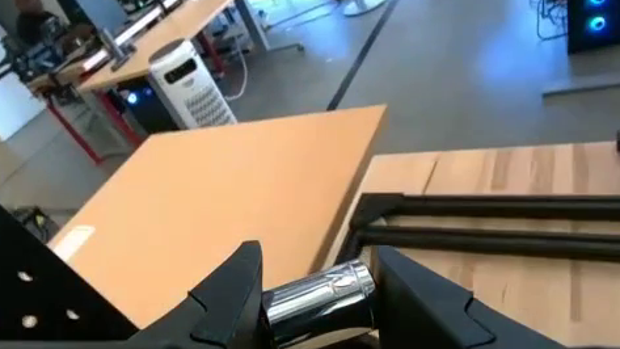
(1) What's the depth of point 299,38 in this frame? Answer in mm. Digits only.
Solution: 3875
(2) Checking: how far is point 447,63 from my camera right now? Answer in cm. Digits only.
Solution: 255.0
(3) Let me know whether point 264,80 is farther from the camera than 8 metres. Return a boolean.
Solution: False
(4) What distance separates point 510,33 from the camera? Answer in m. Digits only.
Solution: 2.544
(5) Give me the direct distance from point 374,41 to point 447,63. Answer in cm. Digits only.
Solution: 79.4
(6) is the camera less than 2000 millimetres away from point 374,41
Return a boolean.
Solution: False
